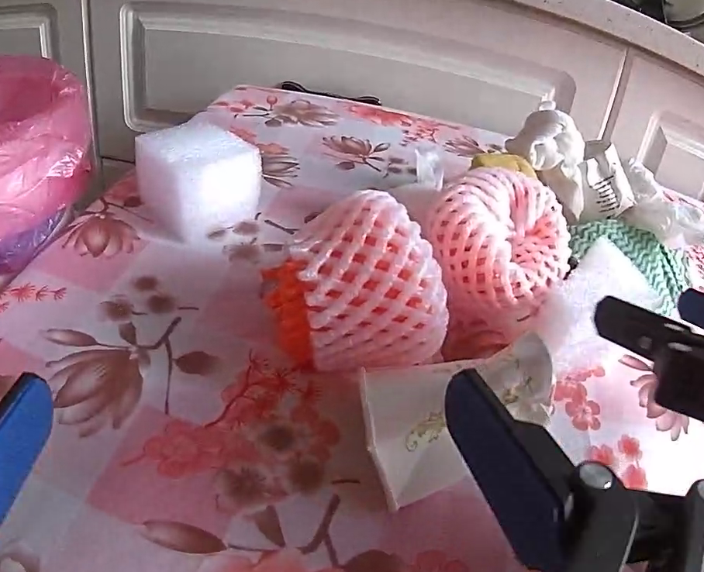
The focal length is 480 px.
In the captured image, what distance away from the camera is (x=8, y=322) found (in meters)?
0.210

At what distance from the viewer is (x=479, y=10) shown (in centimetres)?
48.2

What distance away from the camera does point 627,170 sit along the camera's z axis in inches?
14.18

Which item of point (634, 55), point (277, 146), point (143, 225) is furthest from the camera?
point (634, 55)

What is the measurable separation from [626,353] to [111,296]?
0.325 m

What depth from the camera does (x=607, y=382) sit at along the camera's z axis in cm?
25.8

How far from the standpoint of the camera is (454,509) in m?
0.188

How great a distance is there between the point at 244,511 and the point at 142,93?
2.077ft

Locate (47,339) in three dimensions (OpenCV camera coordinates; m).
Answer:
(-0.154, 0.031, 0.209)

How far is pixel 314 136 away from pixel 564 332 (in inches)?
12.44

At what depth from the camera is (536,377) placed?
0.194m

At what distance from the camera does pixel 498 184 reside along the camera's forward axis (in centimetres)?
26.5

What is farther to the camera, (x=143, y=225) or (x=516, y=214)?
(x=143, y=225)

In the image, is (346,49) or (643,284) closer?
(643,284)

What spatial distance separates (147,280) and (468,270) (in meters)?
0.178

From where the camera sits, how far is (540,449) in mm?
87

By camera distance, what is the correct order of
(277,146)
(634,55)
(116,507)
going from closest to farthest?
(116,507)
(277,146)
(634,55)

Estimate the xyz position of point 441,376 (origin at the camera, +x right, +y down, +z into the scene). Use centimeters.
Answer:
(3.8, 3.7, 19.3)

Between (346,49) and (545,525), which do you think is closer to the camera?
(545,525)

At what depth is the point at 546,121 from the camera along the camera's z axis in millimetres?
311

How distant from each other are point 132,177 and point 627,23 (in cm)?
56.1

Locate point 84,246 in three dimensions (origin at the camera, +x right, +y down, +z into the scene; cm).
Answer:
(-16.8, -2.3, 27.0)
